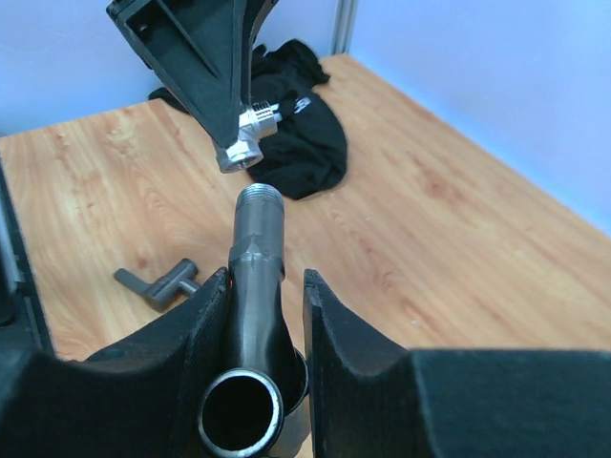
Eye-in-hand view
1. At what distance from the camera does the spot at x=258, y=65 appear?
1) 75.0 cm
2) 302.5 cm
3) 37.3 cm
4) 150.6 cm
1) 75.0 cm
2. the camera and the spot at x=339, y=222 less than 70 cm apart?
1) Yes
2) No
1) Yes
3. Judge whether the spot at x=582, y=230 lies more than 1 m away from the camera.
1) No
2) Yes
1) No
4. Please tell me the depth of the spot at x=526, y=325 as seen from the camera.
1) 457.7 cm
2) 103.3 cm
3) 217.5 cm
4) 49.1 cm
4) 49.1 cm
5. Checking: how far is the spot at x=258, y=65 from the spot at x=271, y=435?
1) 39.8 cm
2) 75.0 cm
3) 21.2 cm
2) 75.0 cm
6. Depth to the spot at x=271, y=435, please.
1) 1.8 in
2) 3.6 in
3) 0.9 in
2) 3.6 in
